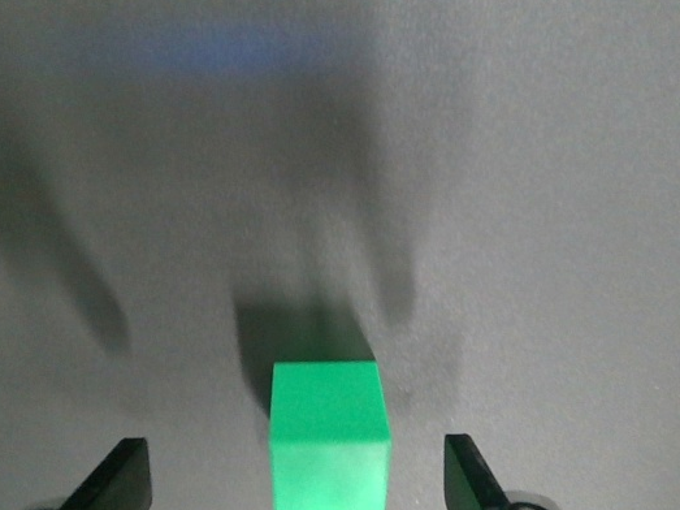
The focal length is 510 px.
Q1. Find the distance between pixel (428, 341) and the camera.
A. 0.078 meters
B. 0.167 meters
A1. B. 0.167 meters

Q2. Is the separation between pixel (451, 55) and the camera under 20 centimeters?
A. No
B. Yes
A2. B. Yes

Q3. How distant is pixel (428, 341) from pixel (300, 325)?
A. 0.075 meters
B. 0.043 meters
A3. B. 0.043 meters

